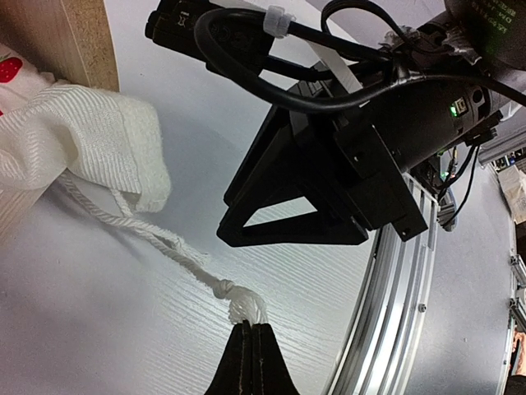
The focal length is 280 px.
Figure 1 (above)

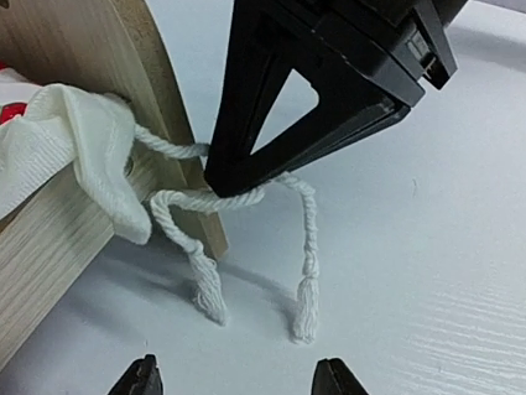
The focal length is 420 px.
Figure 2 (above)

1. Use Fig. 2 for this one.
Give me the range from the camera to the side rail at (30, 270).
~13.8 centimetres.
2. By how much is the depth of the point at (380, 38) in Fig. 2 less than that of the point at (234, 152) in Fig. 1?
16.7 centimetres.
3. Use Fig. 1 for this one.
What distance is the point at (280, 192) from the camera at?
~11.8 centimetres.
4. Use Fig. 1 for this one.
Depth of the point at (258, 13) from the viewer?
~8.7 centimetres.
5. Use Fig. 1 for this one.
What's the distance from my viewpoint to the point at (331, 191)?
~10.6 centimetres.
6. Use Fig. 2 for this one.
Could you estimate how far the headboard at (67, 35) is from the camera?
~14.1 centimetres.
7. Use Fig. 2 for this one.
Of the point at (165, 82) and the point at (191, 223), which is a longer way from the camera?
The point at (191, 223).
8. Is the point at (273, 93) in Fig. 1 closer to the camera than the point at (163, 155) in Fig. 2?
Yes.
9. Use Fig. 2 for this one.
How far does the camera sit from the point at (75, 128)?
~11.7 centimetres.
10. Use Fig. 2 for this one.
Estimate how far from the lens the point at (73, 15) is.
~13.1 centimetres.
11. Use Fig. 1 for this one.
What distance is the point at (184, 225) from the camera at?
~22.1 centimetres.
